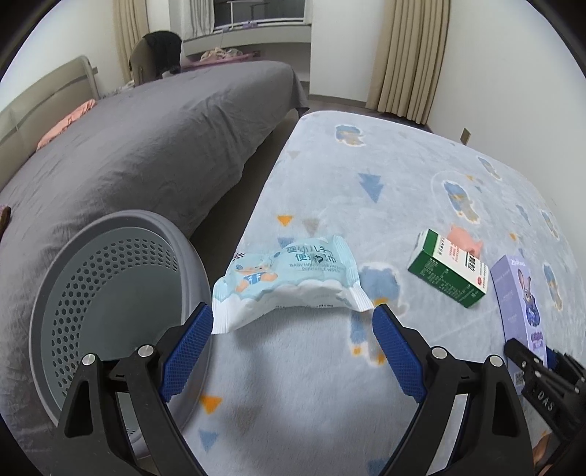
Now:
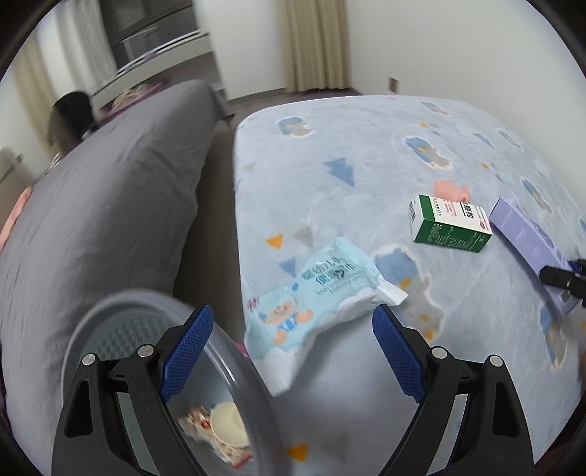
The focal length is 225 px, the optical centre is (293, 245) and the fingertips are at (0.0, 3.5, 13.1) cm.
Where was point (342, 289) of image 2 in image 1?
[313, 271]
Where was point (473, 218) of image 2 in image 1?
[472, 271]
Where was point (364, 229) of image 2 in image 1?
[366, 241]
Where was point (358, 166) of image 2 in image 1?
[389, 187]
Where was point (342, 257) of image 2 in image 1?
[330, 250]
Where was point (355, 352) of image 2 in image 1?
[305, 338]
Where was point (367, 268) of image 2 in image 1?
[349, 270]
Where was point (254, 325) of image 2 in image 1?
[229, 272]
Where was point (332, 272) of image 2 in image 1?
[312, 255]
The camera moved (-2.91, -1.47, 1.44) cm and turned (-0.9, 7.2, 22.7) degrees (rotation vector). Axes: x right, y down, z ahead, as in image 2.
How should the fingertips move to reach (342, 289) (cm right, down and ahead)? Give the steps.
Match in image 1: (313, 271)
Lens distortion: small
Without the rotation = (313, 271) rotated by (0.9, -7.2, -22.7) degrees = (293, 263)
Shift in x = 293 - 342 = -49 px
Pixels from centre = 293 - 293 = 0 px
Depth = (focal length * move right - pixels from centre * move ahead) / shift = (225 * (-2.91) - 0 * 1.44) / (-49) = (-654.75 - 0) / (-49) = -654.75 / (-49) = 13.4 cm
Right of the camera = (x - centre x) * depth / focal length = (342 - 293) * 13.4 / 225 = 2.9 cm
Down from the camera = (y - centre y) * depth / focal length = (289 - 245) * 13.4 / 225 = 2.6 cm
From the fingertips = (right, down, depth) - fingertips = (2.9, 2.6, 13.4) - (0.0, 3.5, 13.1) = (2.9, -0.9, 0.3) cm
Would the fingertips close on that exact spot? maybe
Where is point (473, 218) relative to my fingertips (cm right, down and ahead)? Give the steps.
Match in image 1: (472, 271)
Lens distortion: too large to triangulate
Depth by eye ≈ 15.9 cm
Right of the camera ≈ 16.7 cm
Down from the camera ≈ -2.4 cm
From the fingertips = (right, down, depth) - fingertips = (16.7, -2.4, 15.9) - (0.0, 3.5, 13.1) = (16.7, -5.9, 2.8) cm
Would the fingertips close on that exact spot? no
